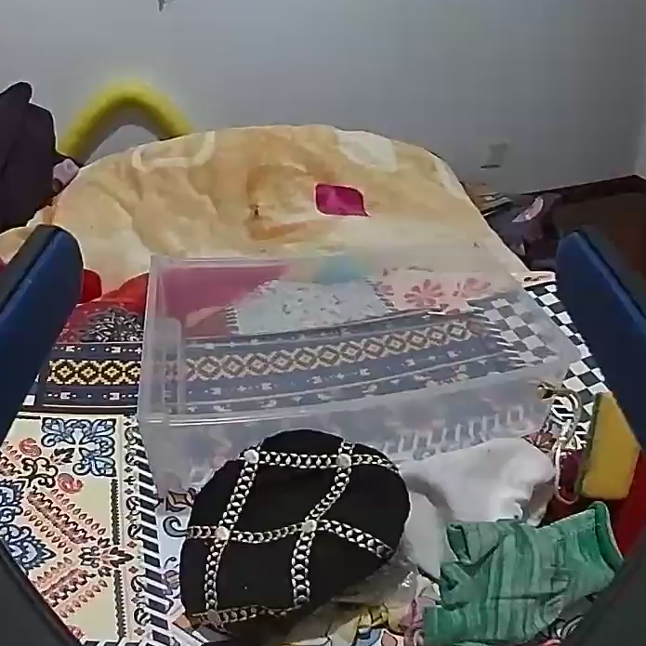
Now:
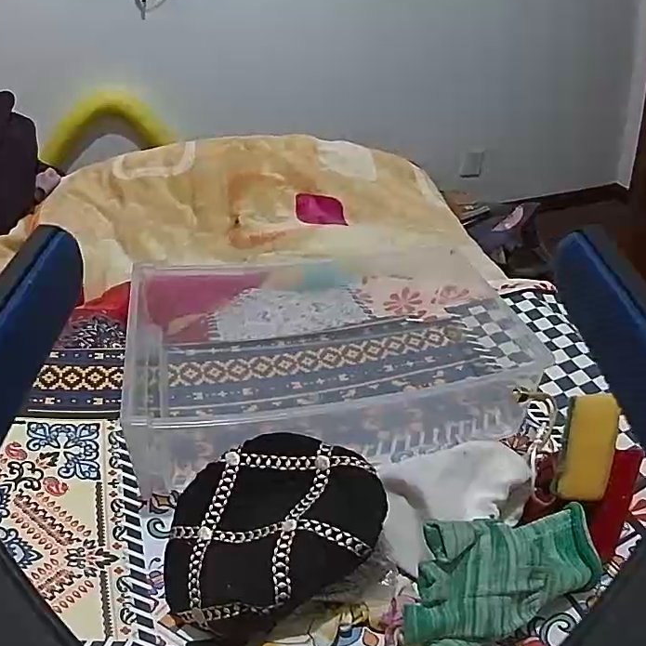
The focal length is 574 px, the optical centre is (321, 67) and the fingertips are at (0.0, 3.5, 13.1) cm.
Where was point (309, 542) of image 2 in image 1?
[329, 544]
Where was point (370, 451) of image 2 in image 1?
[391, 448]
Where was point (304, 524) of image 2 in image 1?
[324, 525]
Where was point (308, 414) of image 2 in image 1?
[328, 410]
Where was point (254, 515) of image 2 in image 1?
[273, 514]
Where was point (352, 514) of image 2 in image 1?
[373, 514]
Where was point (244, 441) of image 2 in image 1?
[264, 438]
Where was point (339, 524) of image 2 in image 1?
[360, 525]
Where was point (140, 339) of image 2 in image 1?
[158, 333]
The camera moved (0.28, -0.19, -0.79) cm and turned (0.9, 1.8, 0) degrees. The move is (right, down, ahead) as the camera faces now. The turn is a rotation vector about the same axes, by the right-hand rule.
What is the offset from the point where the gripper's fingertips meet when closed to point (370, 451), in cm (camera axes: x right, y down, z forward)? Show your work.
In image 1: (391, 448)
Lens distortion: too large to triangulate
Estimated depth ≈ 28.6 cm
Right of the camera ≈ 2.9 cm
Down from the camera ≈ 22.9 cm
Offset = (right, down, depth) - fingertips = (2.9, 22.9, 28.6) - (0.0, 3.5, 13.1) = (2.9, 19.4, 15.5) cm
Between the fingers? no
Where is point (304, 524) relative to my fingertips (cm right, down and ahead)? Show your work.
In image 1: (324, 525)
Lens distortion: too large to triangulate
Estimated depth ≈ 19.7 cm
Right of the camera ≈ -0.8 cm
Down from the camera ≈ 20.6 cm
Offset = (right, down, depth) - fingertips = (-0.8, 20.6, 19.7) - (0.0, 3.5, 13.1) = (-0.8, 17.1, 6.6) cm
Between the fingers? no
